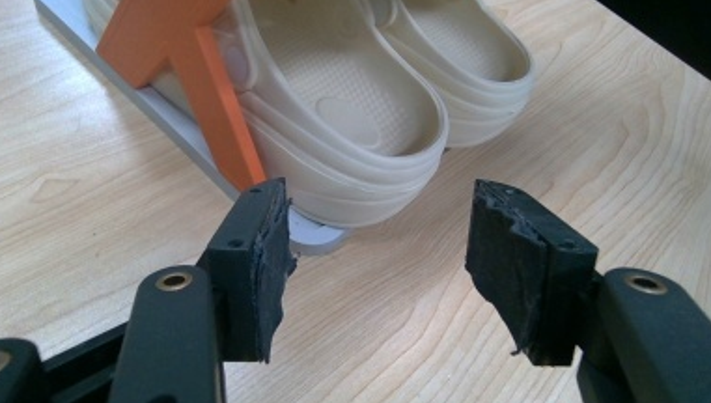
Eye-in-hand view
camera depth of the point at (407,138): 21.1 cm.
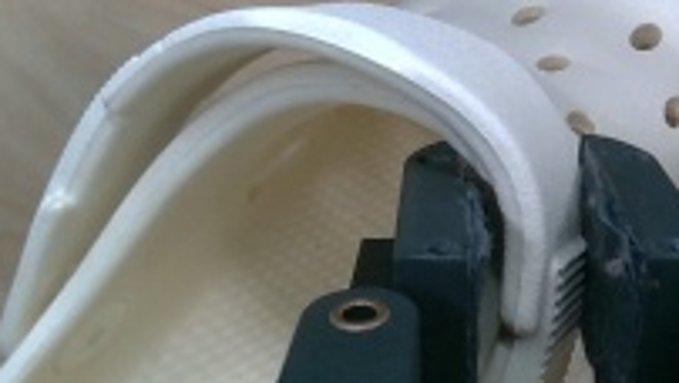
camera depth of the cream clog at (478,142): 9.1 cm.
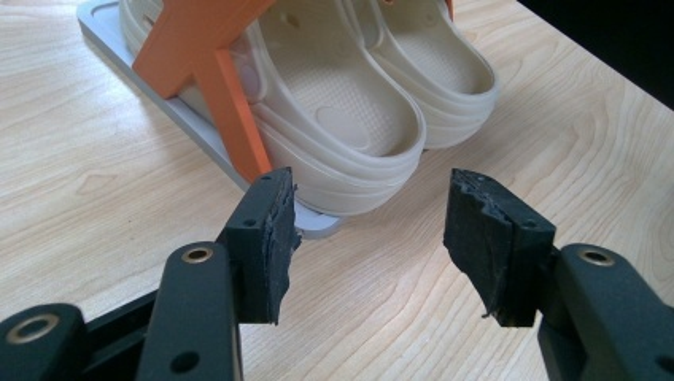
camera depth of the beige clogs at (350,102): 22.7 cm.
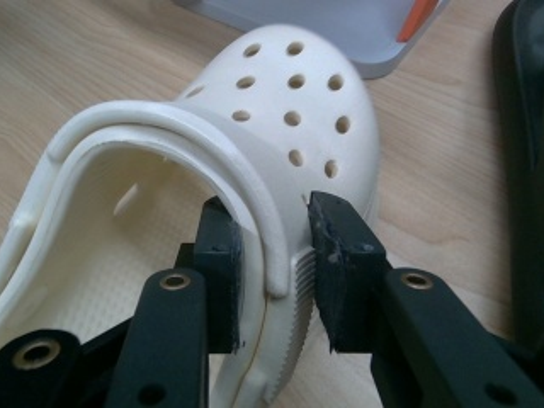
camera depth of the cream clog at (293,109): 13.1 cm.
